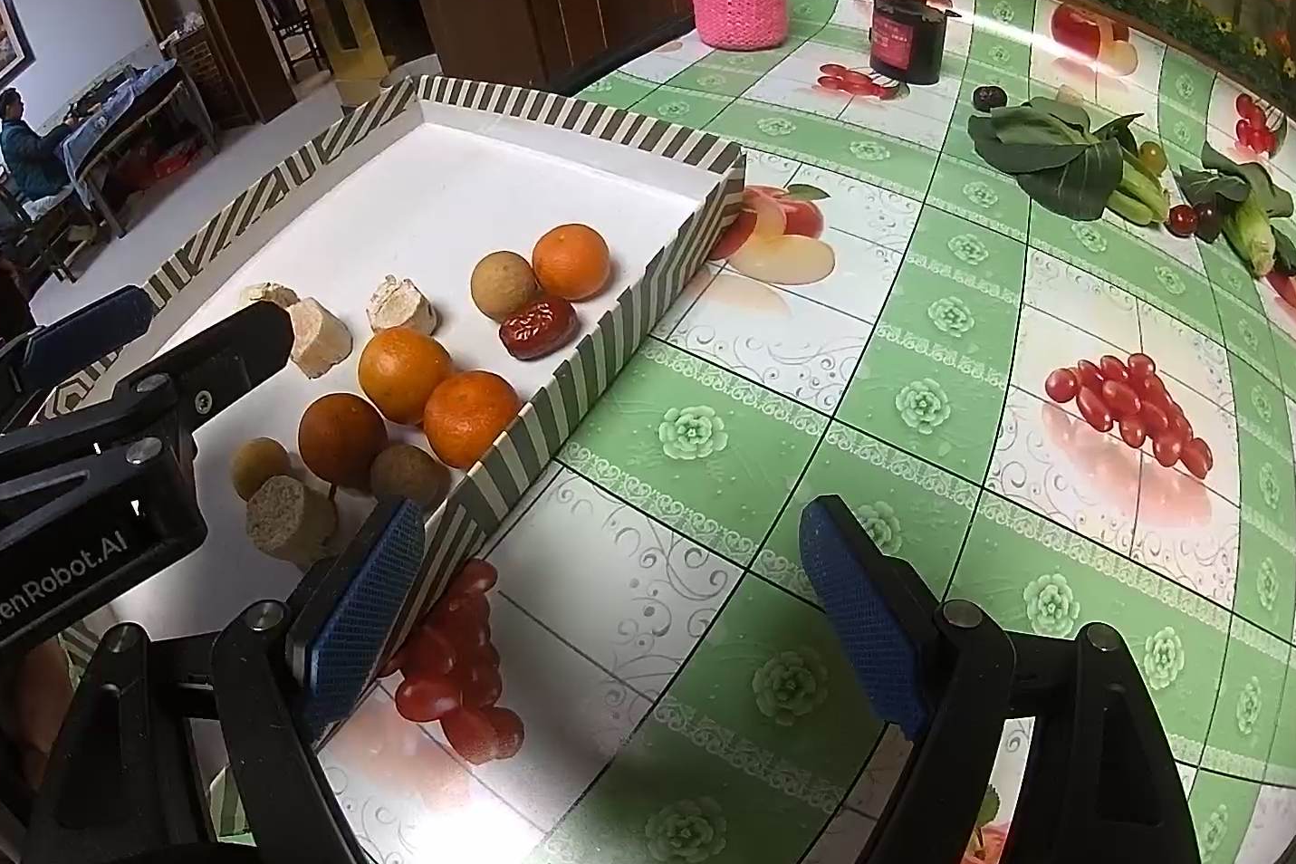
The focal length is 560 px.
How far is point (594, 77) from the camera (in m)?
0.37
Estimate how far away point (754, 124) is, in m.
0.31
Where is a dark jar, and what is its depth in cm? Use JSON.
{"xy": [908, 31], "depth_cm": 30.3}
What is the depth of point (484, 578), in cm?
15.7
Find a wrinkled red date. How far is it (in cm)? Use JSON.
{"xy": [546, 325], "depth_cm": 20.0}
